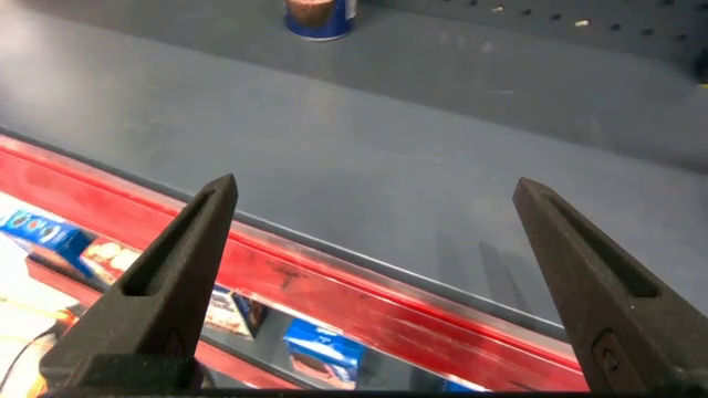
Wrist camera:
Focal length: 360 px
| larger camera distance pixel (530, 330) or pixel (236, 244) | Pixel (236, 244). |
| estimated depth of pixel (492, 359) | 6.4in. |
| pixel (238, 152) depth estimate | 8.5in. |
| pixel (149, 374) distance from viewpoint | 2.3in. |
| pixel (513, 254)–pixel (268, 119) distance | 6.5in. |
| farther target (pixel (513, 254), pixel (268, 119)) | Pixel (268, 119). |
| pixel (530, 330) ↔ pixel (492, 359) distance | 0.9in. |
